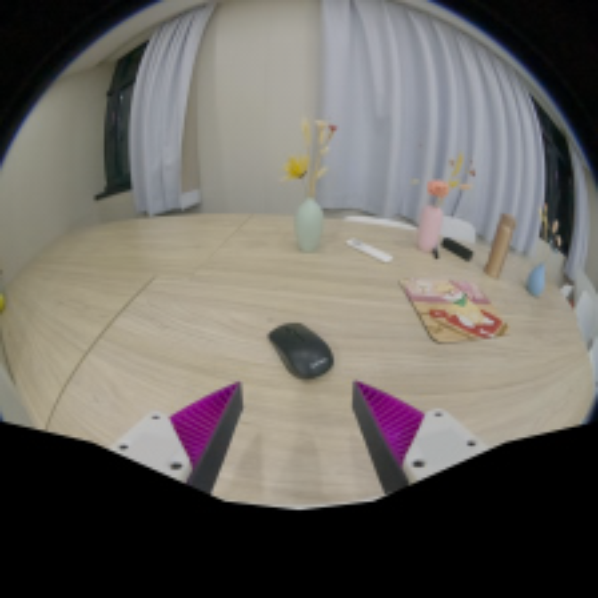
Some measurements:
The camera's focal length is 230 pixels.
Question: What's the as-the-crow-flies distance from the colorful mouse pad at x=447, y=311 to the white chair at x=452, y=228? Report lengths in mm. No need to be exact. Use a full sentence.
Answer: The straight-line distance between the colorful mouse pad at x=447, y=311 and the white chair at x=452, y=228 is 1002 mm.

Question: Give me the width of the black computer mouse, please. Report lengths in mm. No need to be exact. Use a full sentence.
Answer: The width across the black computer mouse works out to 54 mm.

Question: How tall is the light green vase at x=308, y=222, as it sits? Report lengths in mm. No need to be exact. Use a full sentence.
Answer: The light green vase at x=308, y=222 rises 129 mm from the tabletop.

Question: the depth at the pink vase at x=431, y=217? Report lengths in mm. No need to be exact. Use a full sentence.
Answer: The depth at the pink vase at x=431, y=217 is 582 mm.

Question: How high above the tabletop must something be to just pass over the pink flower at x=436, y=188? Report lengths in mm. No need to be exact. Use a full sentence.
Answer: The top of the pink flower at x=436, y=188 is 229 mm above the tabletop.

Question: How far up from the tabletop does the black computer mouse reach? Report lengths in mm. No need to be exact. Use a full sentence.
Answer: The black computer mouse rises 32 mm from the tabletop.

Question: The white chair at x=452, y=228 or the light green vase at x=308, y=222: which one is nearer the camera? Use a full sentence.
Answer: For the white chair at x=452, y=228 versus the light green vase at x=308, y=222, closer to the camera is the light green vase.

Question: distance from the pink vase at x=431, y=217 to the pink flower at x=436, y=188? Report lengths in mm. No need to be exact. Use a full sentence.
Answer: The Euclidean distance from the pink vase at x=431, y=217 to the pink flower at x=436, y=188 measures 100 mm.

